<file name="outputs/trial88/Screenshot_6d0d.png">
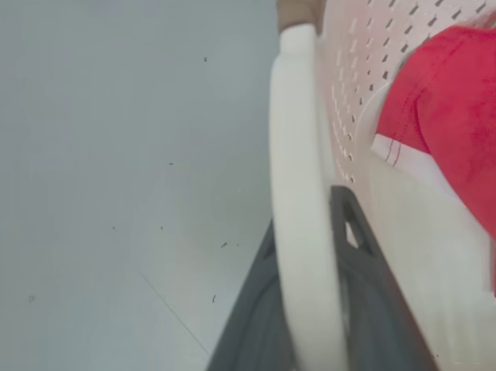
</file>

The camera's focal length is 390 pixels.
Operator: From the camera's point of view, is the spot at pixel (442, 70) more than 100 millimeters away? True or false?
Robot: True
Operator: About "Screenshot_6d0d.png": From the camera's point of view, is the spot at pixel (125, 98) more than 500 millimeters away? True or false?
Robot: False
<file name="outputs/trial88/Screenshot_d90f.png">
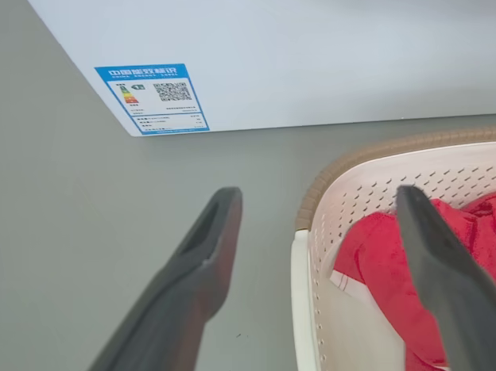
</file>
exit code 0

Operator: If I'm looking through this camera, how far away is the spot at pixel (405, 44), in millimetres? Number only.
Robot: 281
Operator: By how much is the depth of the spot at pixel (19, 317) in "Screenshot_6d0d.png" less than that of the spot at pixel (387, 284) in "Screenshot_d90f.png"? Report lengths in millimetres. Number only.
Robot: 97
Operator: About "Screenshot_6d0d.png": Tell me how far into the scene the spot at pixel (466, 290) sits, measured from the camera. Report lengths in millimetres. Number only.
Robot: 204
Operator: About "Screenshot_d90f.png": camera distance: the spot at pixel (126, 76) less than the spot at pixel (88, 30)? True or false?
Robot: False
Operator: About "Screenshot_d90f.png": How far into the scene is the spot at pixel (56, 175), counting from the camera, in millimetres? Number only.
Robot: 451
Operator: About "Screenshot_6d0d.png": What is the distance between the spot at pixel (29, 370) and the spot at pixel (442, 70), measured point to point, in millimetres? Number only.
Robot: 287
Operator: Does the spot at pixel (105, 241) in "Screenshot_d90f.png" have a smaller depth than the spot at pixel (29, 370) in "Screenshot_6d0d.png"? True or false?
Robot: False
